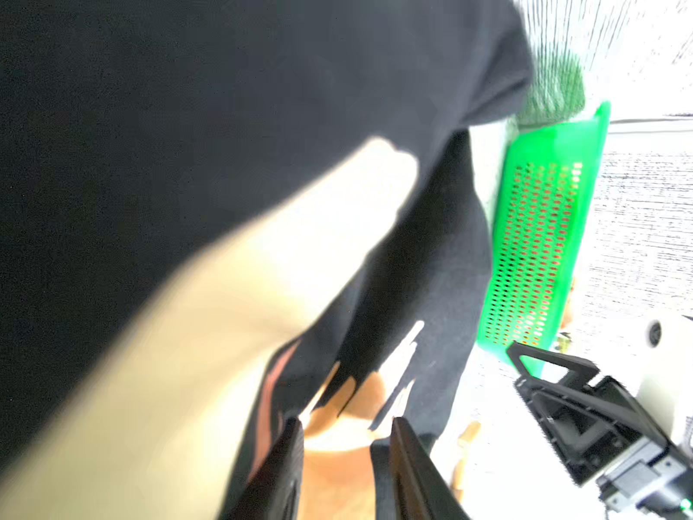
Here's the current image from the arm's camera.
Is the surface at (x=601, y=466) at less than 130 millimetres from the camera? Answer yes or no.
no
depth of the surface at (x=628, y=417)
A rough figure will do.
199 millimetres
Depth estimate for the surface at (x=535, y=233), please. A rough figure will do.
379 millimetres
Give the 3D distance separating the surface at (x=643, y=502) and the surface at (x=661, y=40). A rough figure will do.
405 millimetres
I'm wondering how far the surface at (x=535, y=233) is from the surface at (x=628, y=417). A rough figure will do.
229 millimetres
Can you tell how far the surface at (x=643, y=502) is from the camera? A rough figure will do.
201 millimetres
